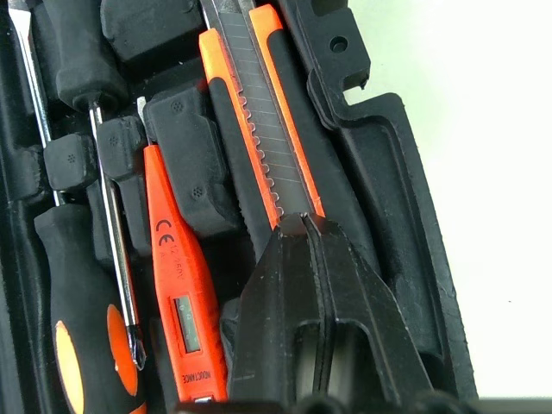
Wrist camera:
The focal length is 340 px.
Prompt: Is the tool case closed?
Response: No, it's open

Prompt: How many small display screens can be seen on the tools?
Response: Just one

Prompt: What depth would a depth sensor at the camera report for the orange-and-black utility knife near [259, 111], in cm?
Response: 10.1 cm

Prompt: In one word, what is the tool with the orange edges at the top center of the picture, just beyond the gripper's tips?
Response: Knife

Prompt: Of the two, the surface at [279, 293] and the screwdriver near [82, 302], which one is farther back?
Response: the screwdriver near [82, 302]

